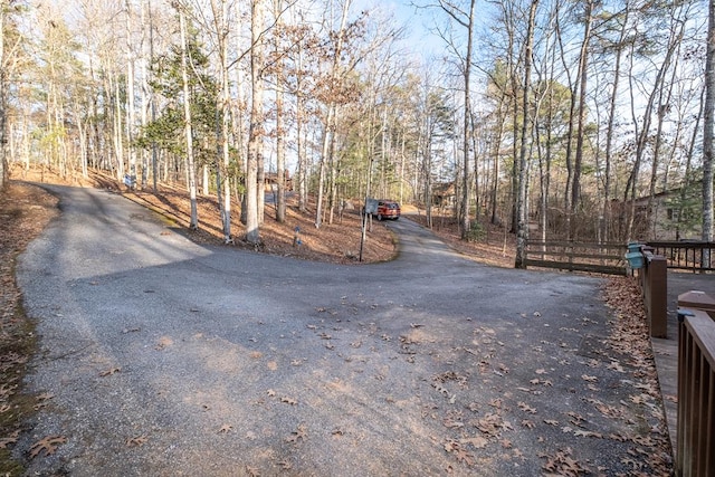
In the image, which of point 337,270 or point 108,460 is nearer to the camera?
point 108,460

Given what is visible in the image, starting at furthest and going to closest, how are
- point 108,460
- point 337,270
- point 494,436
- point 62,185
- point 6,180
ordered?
point 62,185, point 6,180, point 337,270, point 494,436, point 108,460

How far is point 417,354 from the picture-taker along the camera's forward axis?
4289 mm

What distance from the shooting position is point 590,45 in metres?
16.7

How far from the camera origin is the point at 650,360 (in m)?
4.09

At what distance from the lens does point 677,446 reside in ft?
7.40

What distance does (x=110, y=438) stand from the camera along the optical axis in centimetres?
262

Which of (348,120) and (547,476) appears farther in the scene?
(348,120)

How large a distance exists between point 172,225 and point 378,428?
13.2m

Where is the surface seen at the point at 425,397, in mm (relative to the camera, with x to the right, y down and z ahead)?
(651, 1528, 3379)

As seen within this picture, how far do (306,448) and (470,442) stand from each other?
128 cm

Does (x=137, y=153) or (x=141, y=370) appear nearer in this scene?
(x=141, y=370)

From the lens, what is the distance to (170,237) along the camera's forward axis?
462 inches

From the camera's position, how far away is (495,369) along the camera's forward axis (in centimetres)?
396

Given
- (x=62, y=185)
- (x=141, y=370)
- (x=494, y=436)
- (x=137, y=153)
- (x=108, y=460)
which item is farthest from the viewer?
(x=137, y=153)

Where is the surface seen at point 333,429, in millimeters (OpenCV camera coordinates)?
(-194, 1546, 2838)

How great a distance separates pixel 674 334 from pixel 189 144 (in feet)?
44.1

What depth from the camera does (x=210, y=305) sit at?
5.87 m

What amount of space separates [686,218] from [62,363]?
25496 millimetres

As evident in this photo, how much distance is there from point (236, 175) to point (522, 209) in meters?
10.7

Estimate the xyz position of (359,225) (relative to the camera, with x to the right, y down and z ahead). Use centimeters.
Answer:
(10, -82, 2134)

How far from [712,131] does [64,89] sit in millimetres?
40884

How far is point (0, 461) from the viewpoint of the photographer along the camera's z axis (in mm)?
2354
